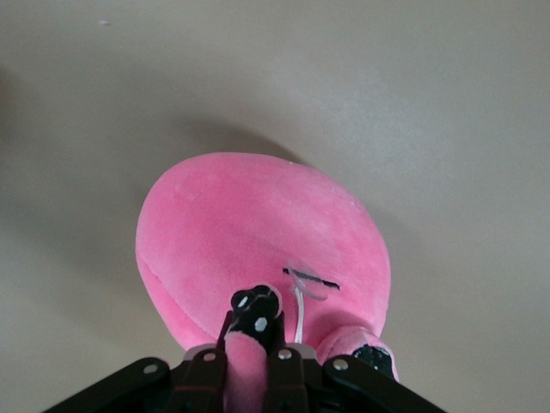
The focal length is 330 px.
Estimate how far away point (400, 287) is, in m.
0.379
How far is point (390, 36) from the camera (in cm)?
30.7
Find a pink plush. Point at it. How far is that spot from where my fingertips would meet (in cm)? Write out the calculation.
Where the fingertips would meet: pixel (255, 329), depth: about 16.4 cm
Pink plush: pixel (226, 219), depth: about 19.2 cm
Forward = object depth - fingertip depth = 19.2 - 16.4 = 2.8 cm
Right of the fingertips: about -1.8 cm
Down from the fingertips: about -5.3 cm
Straight-line distance = sqrt(forward^2 + right^2 + down^2) = sqrt(2.8^2 + (-1.8)^2 + (-5.3)^2) = 6.3 cm
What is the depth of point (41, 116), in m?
0.348
